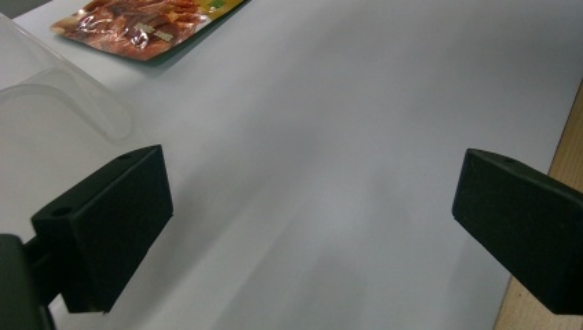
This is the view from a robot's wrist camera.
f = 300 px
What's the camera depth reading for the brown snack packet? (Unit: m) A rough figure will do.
0.27

